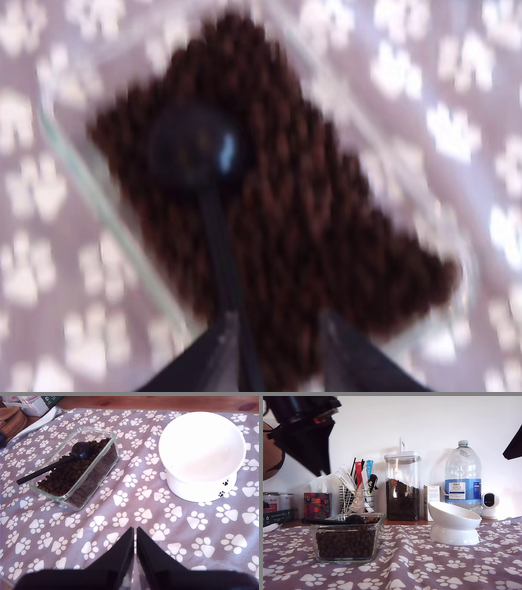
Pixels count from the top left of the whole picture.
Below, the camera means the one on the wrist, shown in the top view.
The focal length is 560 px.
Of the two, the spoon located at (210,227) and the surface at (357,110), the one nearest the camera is the spoon located at (210,227).
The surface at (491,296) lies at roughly eleven inches from the camera.
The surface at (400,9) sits thirteen inches from the camera.
